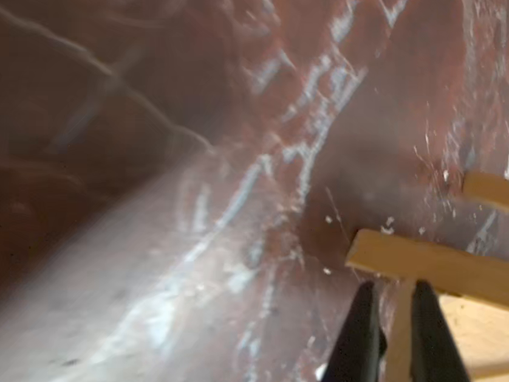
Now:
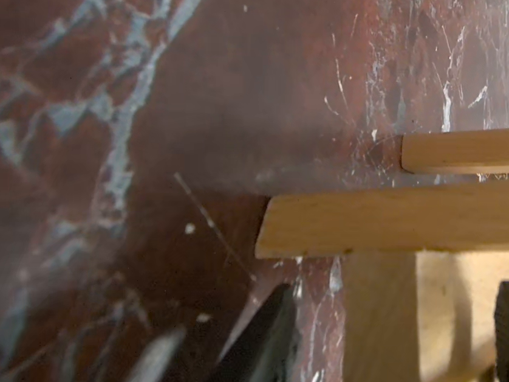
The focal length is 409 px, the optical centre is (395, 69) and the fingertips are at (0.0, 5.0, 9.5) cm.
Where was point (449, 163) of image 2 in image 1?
[490, 198]
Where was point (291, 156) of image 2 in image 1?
[387, 184]
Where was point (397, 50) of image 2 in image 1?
[475, 112]
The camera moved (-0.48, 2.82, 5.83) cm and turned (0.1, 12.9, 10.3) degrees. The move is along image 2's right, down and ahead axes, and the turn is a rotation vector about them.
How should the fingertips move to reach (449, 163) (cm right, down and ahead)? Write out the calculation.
Match in image 1: (490, 198)
Lens distortion: small, but non-square pixels can throw off triangulation
Depth ≈ 16.9 cm
Right of the camera ≈ 2.2 cm
Down from the camera ≈ 3.6 cm
Offset = (right, down, depth) - fingertips = (2.2, 3.6, 16.9) - (0.0, 5.0, 9.5) = (2.2, -1.4, 7.4) cm
Between the fingers? no
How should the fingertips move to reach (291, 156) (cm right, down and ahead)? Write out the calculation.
Match in image 1: (387, 184)
Lens distortion: small, but non-square pixels can throw off triangulation
Depth ≈ 11.8 cm
Right of the camera ≈ -3.0 cm
Down from the camera ≈ 2.3 cm
Offset = (right, down, depth) - fingertips = (-3.0, 2.3, 11.8) - (0.0, 5.0, 9.5) = (-3.0, -2.7, 2.3) cm
Between the fingers? no
